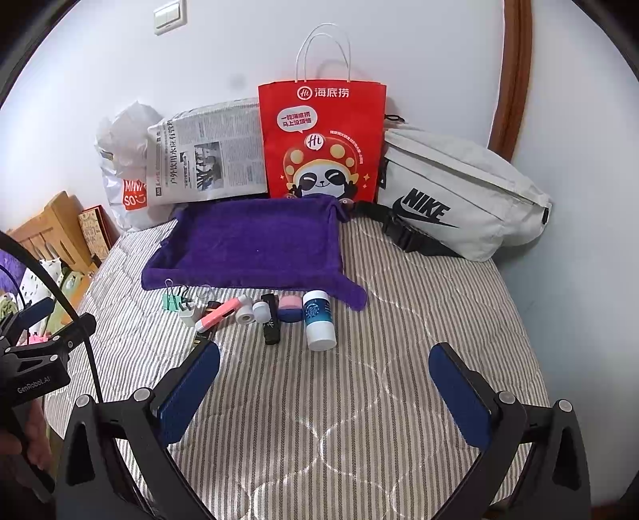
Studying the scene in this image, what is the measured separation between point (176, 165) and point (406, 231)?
48.8cm

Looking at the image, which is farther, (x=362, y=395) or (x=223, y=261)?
(x=223, y=261)

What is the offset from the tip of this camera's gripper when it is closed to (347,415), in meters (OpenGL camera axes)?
(0.025, -0.129, -0.120)

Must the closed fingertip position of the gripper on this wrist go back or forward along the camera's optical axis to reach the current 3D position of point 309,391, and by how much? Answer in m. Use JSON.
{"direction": "forward", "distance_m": 0.141}

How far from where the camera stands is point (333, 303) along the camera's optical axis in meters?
0.360

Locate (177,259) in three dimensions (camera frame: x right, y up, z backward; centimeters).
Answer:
(-28.5, 2.4, -41.4)

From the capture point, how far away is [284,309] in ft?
1.095

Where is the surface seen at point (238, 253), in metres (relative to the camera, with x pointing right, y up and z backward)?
(-0.157, 0.035, -0.430)

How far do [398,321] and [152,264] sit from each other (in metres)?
0.427

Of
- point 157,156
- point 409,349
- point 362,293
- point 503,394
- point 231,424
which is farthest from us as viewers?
point 157,156

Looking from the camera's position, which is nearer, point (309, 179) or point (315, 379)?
point (315, 379)

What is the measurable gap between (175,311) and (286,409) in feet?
0.789

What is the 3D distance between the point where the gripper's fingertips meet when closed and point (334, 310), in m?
0.224

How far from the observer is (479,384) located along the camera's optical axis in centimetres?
6.9

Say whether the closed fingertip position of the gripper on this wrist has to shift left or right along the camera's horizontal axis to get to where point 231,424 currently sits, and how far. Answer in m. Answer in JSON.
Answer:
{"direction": "left", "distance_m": 0.112}

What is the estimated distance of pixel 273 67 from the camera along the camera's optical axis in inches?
15.04

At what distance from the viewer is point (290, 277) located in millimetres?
352

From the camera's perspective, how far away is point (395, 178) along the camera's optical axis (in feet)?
1.446

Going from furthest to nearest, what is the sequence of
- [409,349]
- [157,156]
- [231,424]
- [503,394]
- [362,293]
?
[157,156] → [362,293] → [409,349] → [231,424] → [503,394]

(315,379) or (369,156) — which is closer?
(315,379)

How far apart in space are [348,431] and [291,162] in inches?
18.08

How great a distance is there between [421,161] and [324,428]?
440 mm

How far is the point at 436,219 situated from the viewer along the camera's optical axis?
16.29 inches

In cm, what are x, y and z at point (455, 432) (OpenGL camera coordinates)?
(16.0, -19.5, -22.1)

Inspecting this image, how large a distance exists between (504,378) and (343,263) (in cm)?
32.4

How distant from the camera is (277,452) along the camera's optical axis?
8.54 inches

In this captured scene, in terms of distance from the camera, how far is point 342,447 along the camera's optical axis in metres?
0.223
